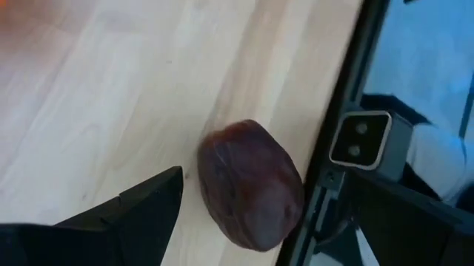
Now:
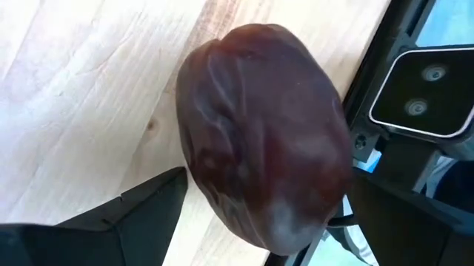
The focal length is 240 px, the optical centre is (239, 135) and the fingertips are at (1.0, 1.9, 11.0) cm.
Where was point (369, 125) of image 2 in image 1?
[332, 164]
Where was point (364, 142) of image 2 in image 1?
[332, 177]
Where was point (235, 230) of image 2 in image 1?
[233, 238]
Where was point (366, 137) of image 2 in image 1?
[333, 173]
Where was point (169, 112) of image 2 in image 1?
[194, 172]
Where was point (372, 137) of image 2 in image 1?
[338, 173]
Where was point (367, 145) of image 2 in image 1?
[336, 179]
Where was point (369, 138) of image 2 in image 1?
[336, 174]
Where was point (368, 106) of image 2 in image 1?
[328, 152]
